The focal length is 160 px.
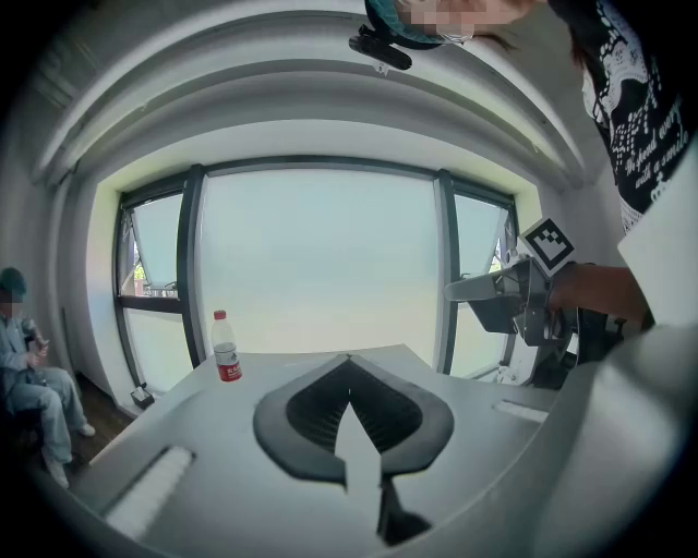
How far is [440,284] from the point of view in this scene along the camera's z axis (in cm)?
105.3

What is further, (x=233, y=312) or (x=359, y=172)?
(x=359, y=172)

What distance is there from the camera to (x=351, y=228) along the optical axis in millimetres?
972

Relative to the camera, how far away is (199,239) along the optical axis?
797 mm

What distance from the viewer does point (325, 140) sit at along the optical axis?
714 mm

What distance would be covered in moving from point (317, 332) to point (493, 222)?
6.049 feet

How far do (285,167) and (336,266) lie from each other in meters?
0.697

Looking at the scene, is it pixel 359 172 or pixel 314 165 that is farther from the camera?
pixel 359 172

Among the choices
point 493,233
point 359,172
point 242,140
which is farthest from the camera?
point 493,233

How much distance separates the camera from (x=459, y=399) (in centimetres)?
29.7

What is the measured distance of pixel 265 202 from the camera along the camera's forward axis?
88.6cm

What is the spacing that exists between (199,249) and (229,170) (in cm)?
52.4

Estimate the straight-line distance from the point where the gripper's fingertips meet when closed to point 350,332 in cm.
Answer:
92.6

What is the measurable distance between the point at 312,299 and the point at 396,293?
0.525 meters

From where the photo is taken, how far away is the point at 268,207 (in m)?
0.891

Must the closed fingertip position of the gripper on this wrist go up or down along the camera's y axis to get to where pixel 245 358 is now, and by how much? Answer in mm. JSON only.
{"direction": "down", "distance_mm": 256}

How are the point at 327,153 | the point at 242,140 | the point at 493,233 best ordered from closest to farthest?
the point at 242,140
the point at 327,153
the point at 493,233

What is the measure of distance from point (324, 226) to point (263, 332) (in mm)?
744

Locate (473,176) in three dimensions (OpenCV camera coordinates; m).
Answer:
(0.940, -0.756, 0.941)

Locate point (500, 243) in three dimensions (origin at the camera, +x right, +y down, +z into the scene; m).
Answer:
(1.516, -0.331, 1.285)

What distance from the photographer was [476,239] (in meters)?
1.239

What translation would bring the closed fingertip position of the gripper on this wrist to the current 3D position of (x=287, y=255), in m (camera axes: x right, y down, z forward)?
(-0.362, -0.176, 0.807)

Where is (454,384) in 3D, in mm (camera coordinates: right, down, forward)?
(288, 293, 355)

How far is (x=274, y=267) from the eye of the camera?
906mm

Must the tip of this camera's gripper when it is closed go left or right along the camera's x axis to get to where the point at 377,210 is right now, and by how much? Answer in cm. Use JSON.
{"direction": "right", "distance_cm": 18.0}

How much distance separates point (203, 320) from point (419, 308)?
4.626 ft
